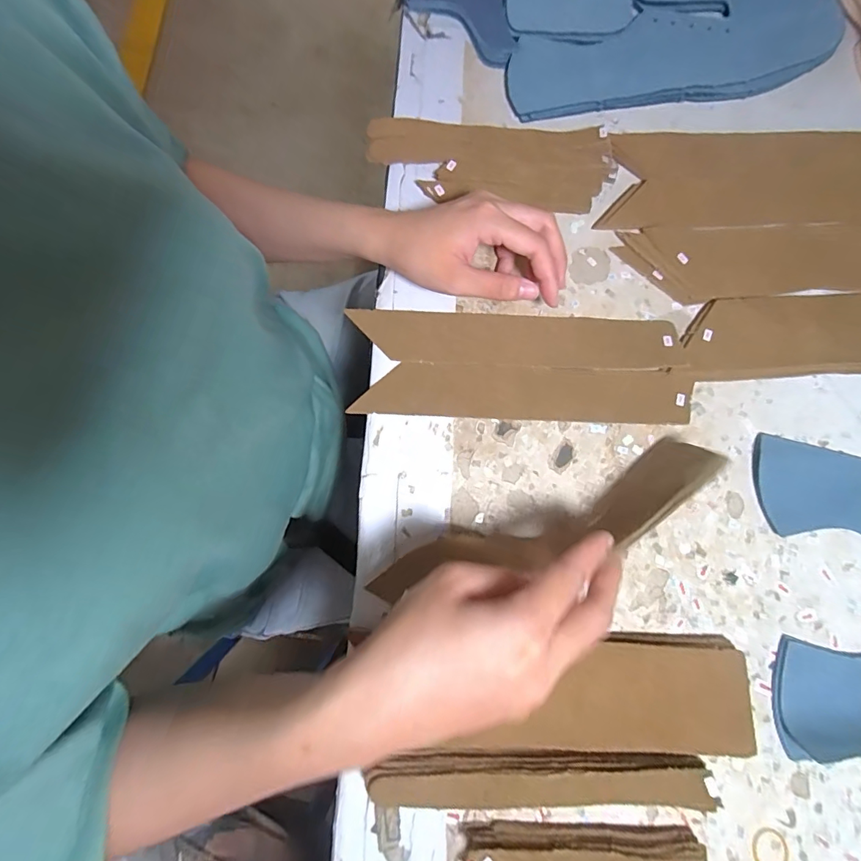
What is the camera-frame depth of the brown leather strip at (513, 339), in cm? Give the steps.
Edge pixels: (364, 334), (679, 347)
Actual size parallel to the image plane ≈ 23.1 cm
Apparent size = sqrt((679 - 364)^2 + (347 - 334)^2) = 315 px
Focal length ≈ 470 px
Distance = focal length * actual size / apparent size = 470 * 23.1 / 315 = 34.5 cm
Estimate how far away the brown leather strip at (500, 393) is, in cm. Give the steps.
Edge pixels: (368, 389), (689, 400)
Actual size parallel to the image plane ≈ 23.1 cm
Apparent size = sqrt((689 - 368)^2 + (400 - 389)^2) = 321 px
Distance = focal length * actual size / apparent size = 470 * 23.1 / 321 = 33.8 cm
